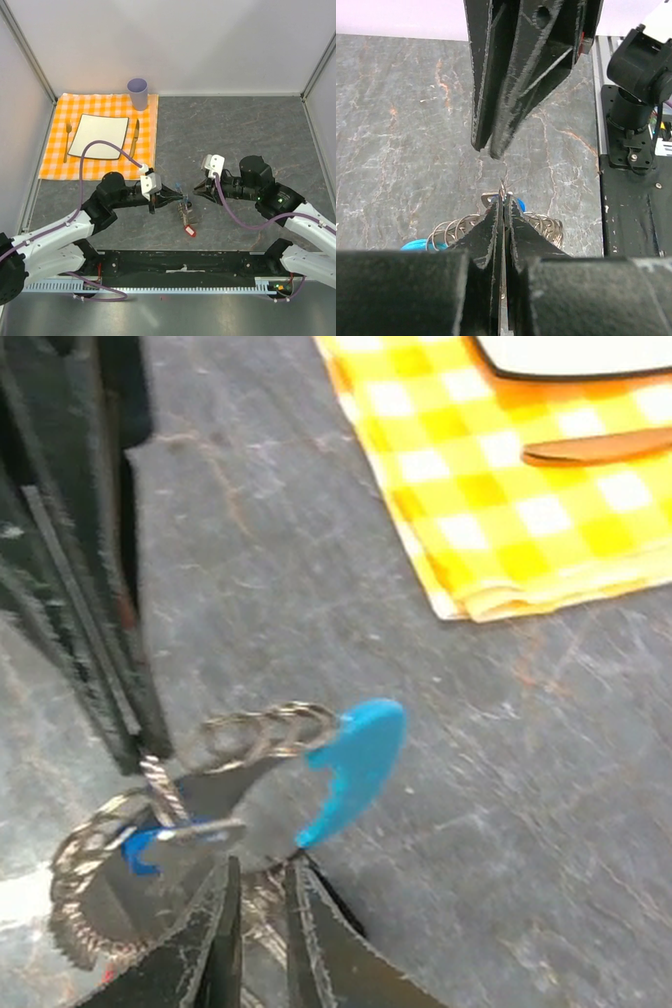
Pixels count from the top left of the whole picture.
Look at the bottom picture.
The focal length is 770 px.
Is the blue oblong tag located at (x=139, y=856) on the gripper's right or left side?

left

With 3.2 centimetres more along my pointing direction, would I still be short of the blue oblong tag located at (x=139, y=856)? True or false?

false

